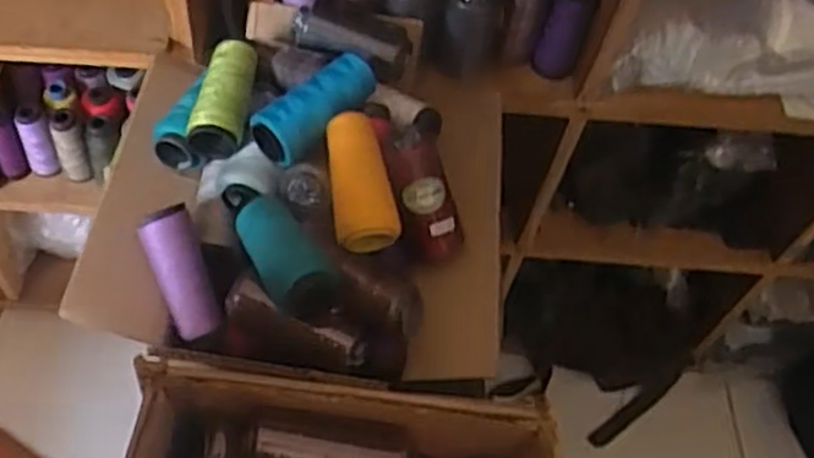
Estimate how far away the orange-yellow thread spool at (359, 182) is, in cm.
67.6
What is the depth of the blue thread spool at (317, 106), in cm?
71.4
